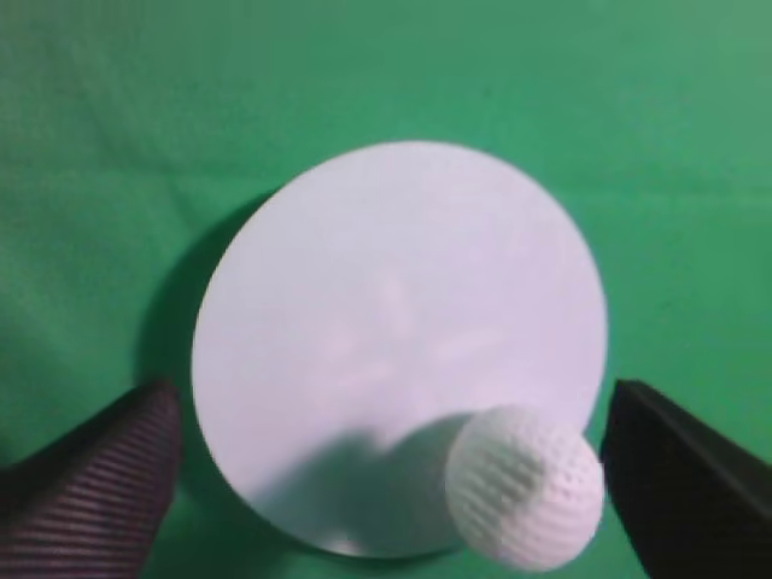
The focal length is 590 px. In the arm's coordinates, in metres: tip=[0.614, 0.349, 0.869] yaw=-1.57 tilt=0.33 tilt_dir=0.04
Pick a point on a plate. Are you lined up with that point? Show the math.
Plate: pixel (386, 303)
Where the gripper would land: (397, 375)
Error right in the image ~ -0.003 m
Error up in the image ~ 0.021 m
Image right, in the arm's axes = (cos(yaw), sin(yaw)) = (cos(-1.57), sin(-1.57)) = (0.001, -1.000)
Image up, in the arm's axes = (-sin(yaw), cos(yaw)) = (1.000, 0.001)
Move = error right * image right + error up * image up = -0.003 * (0.001, -1.000) + 0.021 * (1.000, 0.001) = (0.021, 0.003) m
New position = tip + move = (0.614, 0.349) + (0.021, 0.003) = (0.635, 0.352) m
Distance to move = sqrt(0.021**2 + 0.003**2) = 0.021 m
Lined up (within 0.02 m)? 0.021 >= 0.02, so no
